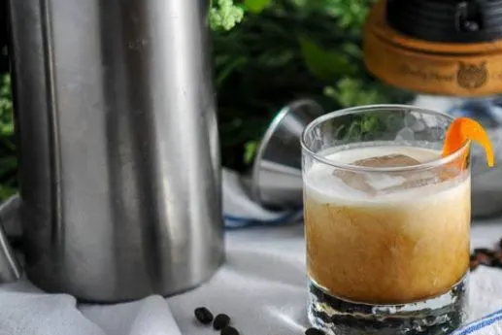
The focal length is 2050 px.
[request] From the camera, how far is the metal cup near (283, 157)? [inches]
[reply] Depth: 42.3 inches.
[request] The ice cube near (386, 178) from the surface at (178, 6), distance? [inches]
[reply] Best guess: 5.0 inches.
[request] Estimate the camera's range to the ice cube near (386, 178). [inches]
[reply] Somewhere near 35.9 inches.
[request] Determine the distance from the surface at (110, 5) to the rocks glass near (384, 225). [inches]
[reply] I'd say 6.3 inches.
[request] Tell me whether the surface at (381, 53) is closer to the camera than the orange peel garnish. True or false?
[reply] false
